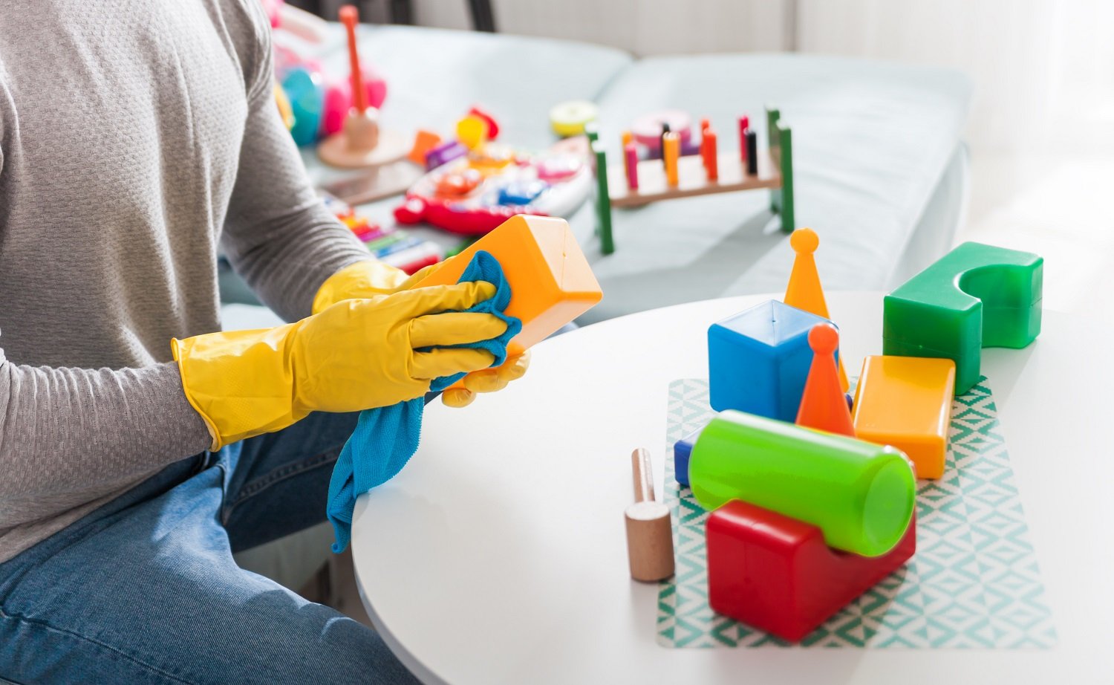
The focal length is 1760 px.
What is the depth value of the yellow rubber glove at (334, 359)? Answer: Roughly 142 cm from the viewpoint.
Say the depth of the blue microfiber cloth at (405, 419). Answer: That's 145 cm.
Give me the depth of the green and white patterned placemat at (918, 595). Answer: Close to 126 cm.
